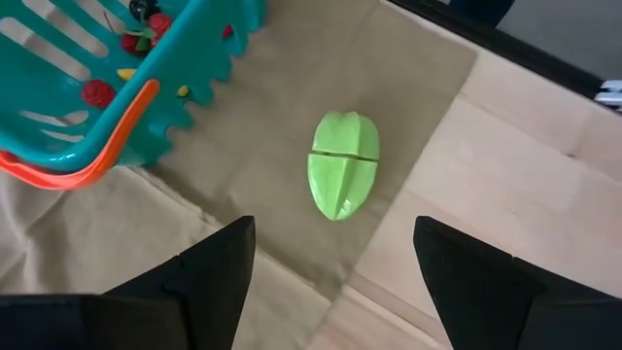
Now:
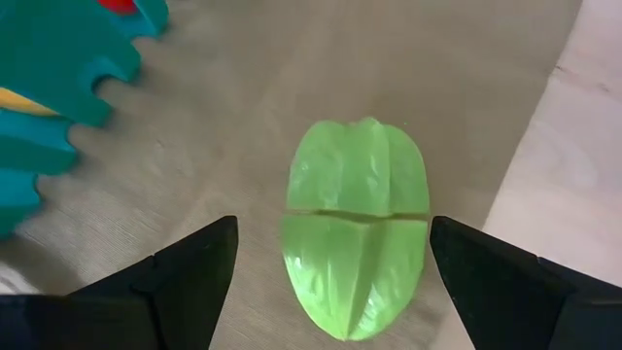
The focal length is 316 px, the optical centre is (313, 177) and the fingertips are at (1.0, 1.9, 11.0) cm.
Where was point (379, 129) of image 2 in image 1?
[356, 118]
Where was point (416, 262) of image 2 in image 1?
[369, 182]
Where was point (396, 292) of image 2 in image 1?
[358, 196]
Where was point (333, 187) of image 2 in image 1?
[333, 142]
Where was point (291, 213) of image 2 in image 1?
[311, 154]
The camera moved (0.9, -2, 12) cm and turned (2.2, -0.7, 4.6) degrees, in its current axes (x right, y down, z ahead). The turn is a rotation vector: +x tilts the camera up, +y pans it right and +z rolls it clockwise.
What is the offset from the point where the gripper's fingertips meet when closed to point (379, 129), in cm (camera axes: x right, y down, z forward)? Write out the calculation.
In image 1: (356, 118)
Lens distortion: small, but the parallax is too slight for a reliable depth
Estimated depth ≈ 10.1 cm
Right of the camera = (x - centre x) · depth / focal length = (379 - 313) · 10.1 / 316 = 2.1 cm
Down from the camera = (y - centre y) · depth / focal length = (129 - 177) · 10.1 / 316 = -1.5 cm
Offset = (right, down, depth) - fingertips = (2.1, -1.5, 10.1) - (1.0, 1.9, 11.0) = (1.1, -3.4, -0.9) cm
Would closing now pinch that exact spot? no
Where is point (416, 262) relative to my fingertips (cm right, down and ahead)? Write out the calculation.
In image 1: (369, 182)
Lens distortion: small
With the camera's turn undone = (369, 182) rotated by (-2.2, 0.7, -4.6) degrees = (374, 189)
Disparity in y = 189 - 262 = -73 px
Pixels from centre = 189 - 177 = 12 px
Depth = (focal length · move down - pixels from centre · move ahead) / disparity = (316 · (-2) - 12 · 12) / (-73) = (-632 - 144) / (-73) = -776 / (-73) = 10.6 cm
Right of the camera = (x - centre x) · depth / focal length = (416 - 313) · 10.6 / 316 = 3.5 cm
Down from the camera = (y - centre y) · depth / focal length = (262 - 177) · 10.6 / 316 = 2.9 cm
Offset = (right, down, depth) - fingertips = (3.5, 2.9, 10.6) - (1.0, 1.9, 11.0) = (2.5, 1.0, -0.4) cm
Would closing now pinch that exact spot? maybe
